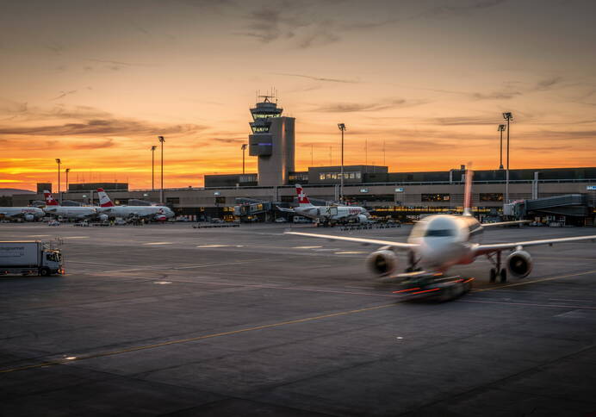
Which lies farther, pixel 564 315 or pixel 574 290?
pixel 574 290

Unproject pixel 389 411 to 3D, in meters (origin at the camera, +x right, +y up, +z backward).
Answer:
(2.28, -5.03, -14.59)

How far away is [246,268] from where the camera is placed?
4959cm

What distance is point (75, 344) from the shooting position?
21.9m

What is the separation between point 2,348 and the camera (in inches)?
835

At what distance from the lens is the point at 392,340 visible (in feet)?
72.8

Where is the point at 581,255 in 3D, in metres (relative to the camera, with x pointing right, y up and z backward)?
(28.60, -4.73, -59.22)

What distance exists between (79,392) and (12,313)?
14696 mm

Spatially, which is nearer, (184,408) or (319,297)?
(184,408)

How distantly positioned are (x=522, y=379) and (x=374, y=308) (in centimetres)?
1270

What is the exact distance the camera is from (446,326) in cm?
2452

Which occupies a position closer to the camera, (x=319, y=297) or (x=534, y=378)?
(x=534, y=378)

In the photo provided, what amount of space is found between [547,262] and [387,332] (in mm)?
34679

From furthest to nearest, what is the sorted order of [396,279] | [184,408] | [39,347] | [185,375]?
[396,279]
[39,347]
[185,375]
[184,408]

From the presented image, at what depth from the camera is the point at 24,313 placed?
28562mm

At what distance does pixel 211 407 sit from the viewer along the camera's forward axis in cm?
1492

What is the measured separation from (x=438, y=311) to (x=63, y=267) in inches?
1382

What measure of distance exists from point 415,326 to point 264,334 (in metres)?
6.41

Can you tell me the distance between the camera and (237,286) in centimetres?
3838

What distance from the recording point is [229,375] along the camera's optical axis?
17.8 meters

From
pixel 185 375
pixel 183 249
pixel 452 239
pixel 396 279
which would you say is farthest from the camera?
pixel 183 249

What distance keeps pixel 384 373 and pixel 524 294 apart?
1913cm

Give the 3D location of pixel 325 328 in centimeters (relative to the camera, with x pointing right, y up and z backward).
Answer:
(118, -505, -2470)
